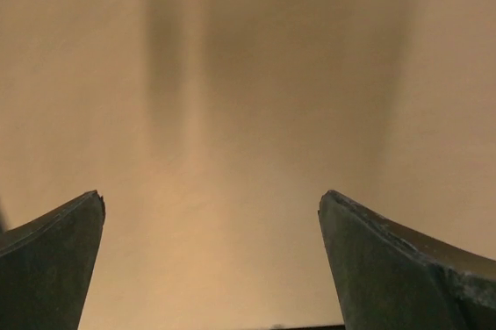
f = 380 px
* **fingertip distance (the plain brown fibreboard backing board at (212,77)):** 4.5 inches
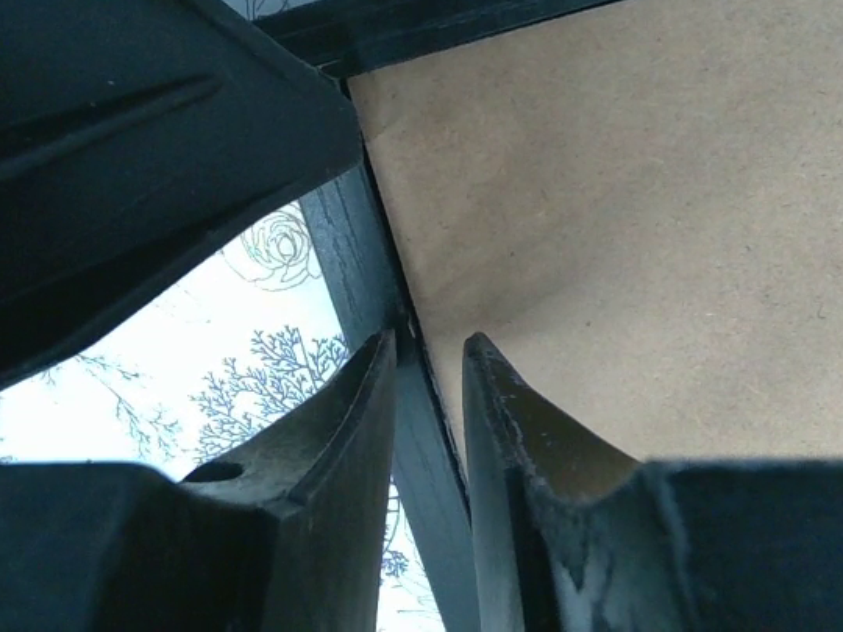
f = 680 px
* **fingertip distance (the plain brown fibreboard backing board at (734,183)):** 3.0 inches
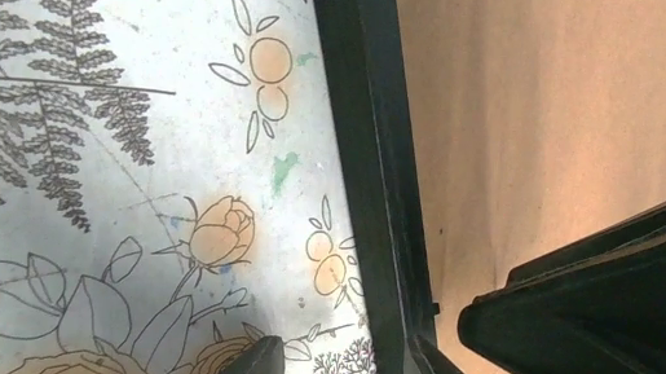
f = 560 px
* **fingertip distance (the floral table cover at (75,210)):** 2.9 inches
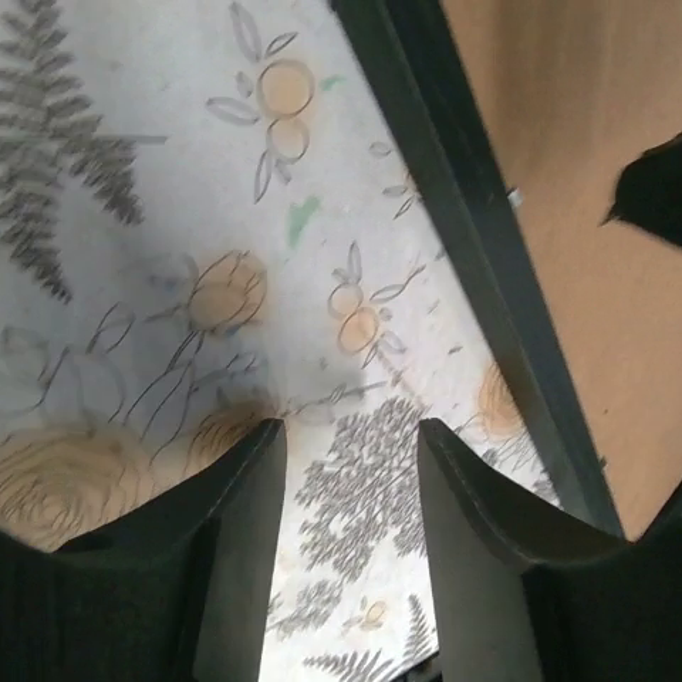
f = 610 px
* **fingertip distance (the plain brown fibreboard backing board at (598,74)):** 4.7 inches
